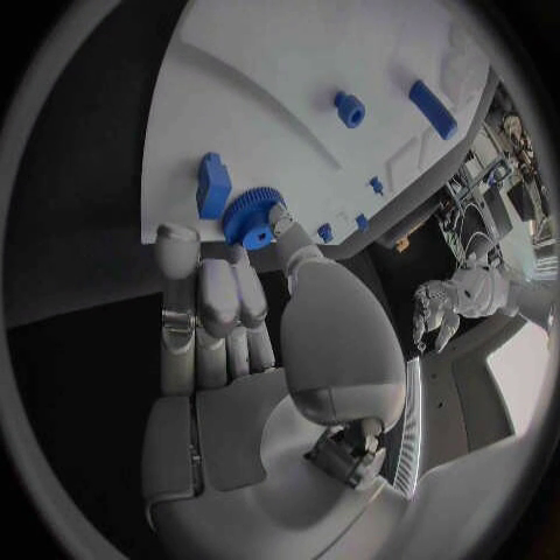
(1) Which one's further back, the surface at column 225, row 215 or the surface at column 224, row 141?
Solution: The surface at column 225, row 215.
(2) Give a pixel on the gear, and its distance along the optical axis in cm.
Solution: column 246, row 217, 12.0 cm
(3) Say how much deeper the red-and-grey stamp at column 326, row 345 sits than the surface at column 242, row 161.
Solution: Not in frame.
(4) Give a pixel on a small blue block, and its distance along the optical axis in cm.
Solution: column 214, row 186, 6.5 cm
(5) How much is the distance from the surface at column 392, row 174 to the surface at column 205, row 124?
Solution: Approx. 22.3 cm.
